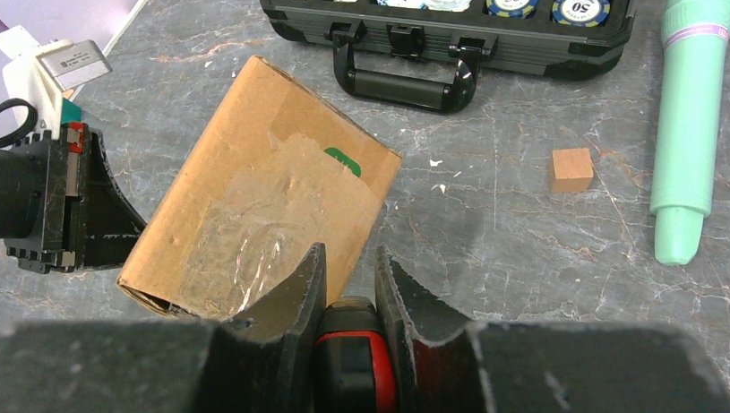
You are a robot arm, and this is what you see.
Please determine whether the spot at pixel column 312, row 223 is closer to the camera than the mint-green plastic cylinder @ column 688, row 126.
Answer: Yes.
